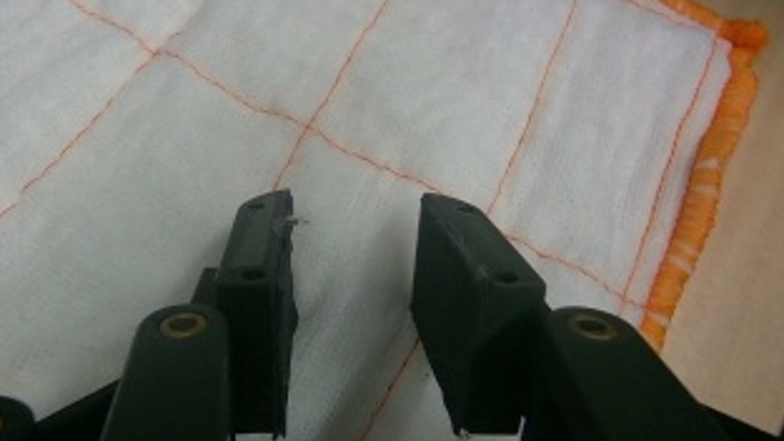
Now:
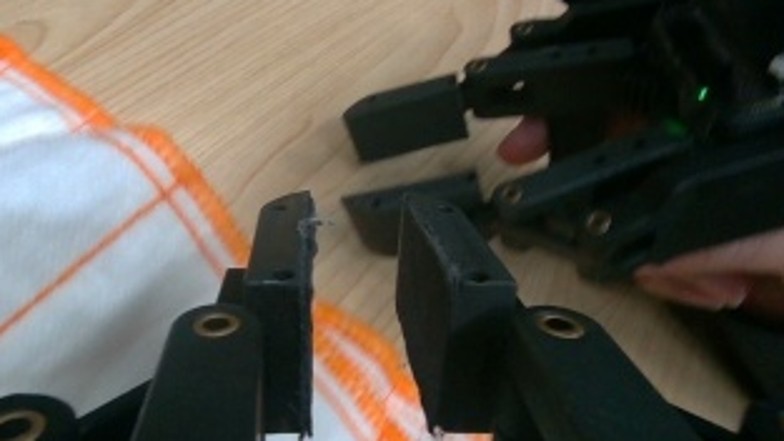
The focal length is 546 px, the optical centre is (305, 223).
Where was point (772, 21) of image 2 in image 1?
out of view
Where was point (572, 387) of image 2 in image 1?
on the gripper
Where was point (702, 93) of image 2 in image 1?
out of view
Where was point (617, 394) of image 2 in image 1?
on the gripper
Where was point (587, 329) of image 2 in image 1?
on the gripper
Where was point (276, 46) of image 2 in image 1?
out of view
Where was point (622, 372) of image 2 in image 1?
on the gripper
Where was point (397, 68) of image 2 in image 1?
out of view
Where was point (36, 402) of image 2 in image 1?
on the gripper
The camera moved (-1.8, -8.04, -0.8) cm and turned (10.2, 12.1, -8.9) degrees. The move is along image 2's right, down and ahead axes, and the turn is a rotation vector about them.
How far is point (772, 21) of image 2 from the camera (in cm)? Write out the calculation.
Same point in image 1: out of view, so can't triangulate
Depth by eye ≈ 11.9 cm
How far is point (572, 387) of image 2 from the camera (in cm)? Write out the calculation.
Same point in image 1: it moves with the camera, so can't triangulate
Depth by eye ≈ 6.0 cm
